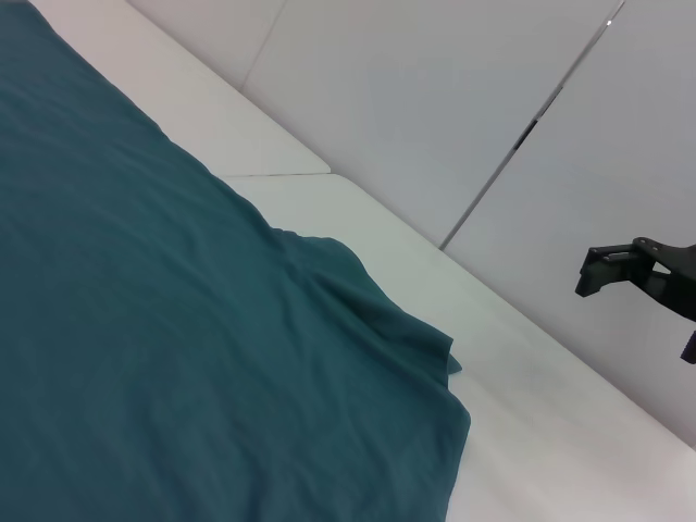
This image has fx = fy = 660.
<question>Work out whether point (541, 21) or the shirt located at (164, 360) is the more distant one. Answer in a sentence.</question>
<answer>Of the pair point (541, 21) and the shirt located at (164, 360), the one farther out is point (541, 21).</answer>
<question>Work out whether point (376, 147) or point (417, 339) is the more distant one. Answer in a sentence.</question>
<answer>Of the pair point (376, 147) and point (417, 339), the one farther out is point (376, 147).</answer>
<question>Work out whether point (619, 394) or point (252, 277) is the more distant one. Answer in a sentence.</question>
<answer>Of the pair point (619, 394) and point (252, 277), the one farther out is point (619, 394).</answer>
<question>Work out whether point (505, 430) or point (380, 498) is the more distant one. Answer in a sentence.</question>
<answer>Of the pair point (505, 430) and point (380, 498), the one farther out is point (505, 430).</answer>
